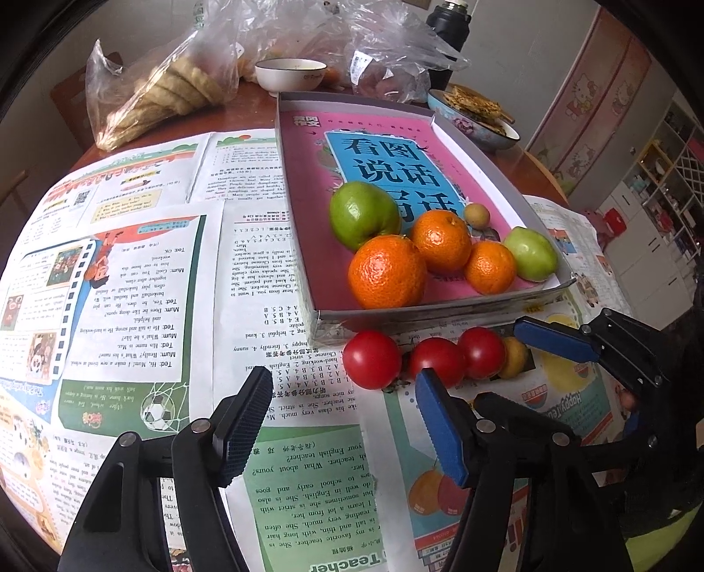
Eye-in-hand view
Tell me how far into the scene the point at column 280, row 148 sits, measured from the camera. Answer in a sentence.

The distance from the camera to the point at column 280, row 148 is 6.9in.

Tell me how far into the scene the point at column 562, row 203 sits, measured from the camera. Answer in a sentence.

The distance from the camera to the point at column 562, row 203 is 14.5in.

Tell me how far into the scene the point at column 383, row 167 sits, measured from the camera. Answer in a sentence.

The distance from the camera to the point at column 383, row 167 is 9.3in.

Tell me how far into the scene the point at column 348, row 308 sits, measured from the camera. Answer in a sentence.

The distance from the camera to the point at column 348, row 308 is 5.9in.

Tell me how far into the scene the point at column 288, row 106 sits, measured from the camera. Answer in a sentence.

The distance from the camera to the point at column 288, row 106 is 10.5in.

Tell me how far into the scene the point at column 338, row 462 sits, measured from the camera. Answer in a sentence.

The distance from the camera to the point at column 338, row 462 is 4.6in.

